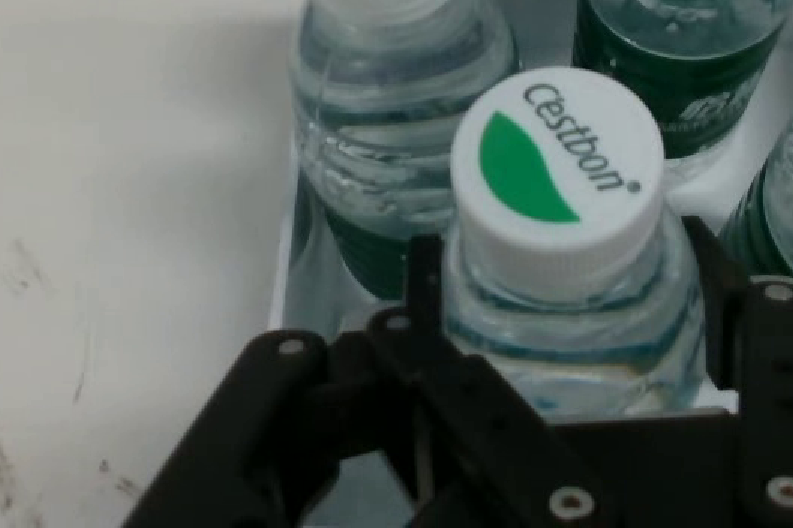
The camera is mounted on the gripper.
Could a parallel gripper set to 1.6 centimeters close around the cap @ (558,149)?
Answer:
no
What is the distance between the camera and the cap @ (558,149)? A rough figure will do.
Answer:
roughly 14 centimeters
